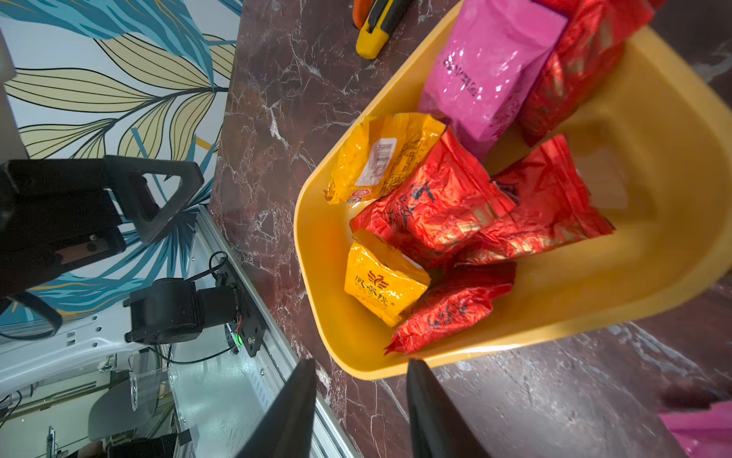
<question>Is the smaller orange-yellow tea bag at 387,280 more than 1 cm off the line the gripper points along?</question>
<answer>Yes.</answer>
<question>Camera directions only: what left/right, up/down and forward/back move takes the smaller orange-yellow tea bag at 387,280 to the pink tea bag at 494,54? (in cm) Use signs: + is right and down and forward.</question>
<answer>+4.4, -10.9, -5.2</answer>
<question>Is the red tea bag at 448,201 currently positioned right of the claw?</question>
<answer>Yes.</answer>
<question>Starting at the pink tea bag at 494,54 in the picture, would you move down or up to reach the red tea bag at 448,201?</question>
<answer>down</answer>
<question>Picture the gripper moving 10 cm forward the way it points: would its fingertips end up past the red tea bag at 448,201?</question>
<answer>Yes.</answer>
